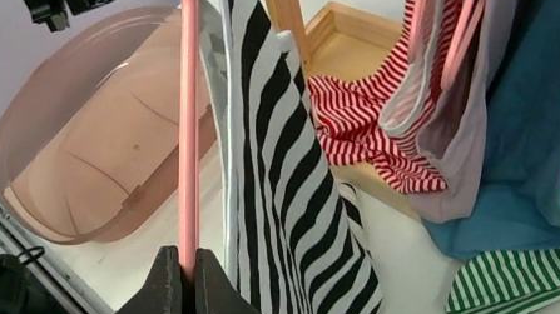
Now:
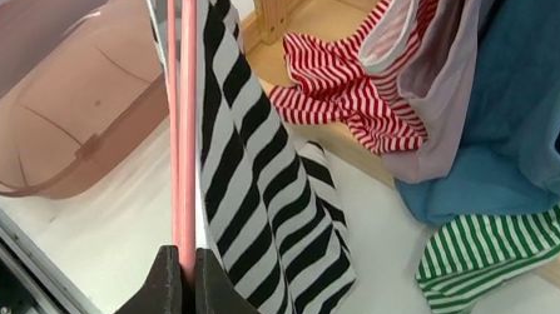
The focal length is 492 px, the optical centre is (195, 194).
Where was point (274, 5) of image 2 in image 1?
[297, 49]
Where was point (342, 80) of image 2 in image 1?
[366, 120]
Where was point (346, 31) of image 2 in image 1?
[368, 70]
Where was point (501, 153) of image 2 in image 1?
[521, 193]
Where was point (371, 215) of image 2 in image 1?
[400, 249]
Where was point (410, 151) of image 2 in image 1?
[433, 193]
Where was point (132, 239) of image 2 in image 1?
hidden
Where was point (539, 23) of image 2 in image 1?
[546, 79]
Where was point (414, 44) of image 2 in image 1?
[429, 108]
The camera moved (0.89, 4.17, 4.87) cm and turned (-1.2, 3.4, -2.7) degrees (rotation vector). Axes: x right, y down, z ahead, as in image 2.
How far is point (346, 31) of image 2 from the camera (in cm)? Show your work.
Match in image 1: (368, 70)
Lens distortion: small
Corrected for the turn = (368, 70) rotated by (1.2, -3.4, 2.7) degrees = (342, 69)
Parallax in y = 69 − 31 = 38 px
Pixels from centre = 69 − 194 = -125 px
Depth = (focal length × move down − pixels from centre × move ahead) / parallax = (492 × 4.17 − (-125) × 4.87) / 38 = (2051.64 − (-608.75)) / 38 = 2660.39 / 38 = 70.0 cm
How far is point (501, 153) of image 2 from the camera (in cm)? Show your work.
Match in image 1: (521, 193)
Lens distortion: small
Corrected for the turn = (521, 193) rotated by (1.2, -3.4, 2.7) degrees = (480, 197)
Parallax in y = 197 − 153 = 44 px
Pixels from centre = 197 − 194 = 3 px
Depth = (focal length × move down − pixels from centre × move ahead) / parallax = (492 × 4.17 − 3 × 4.87) / 44 = (2051.64 − 14.61) / 44 = 2037.03 / 44 = 46.3 cm
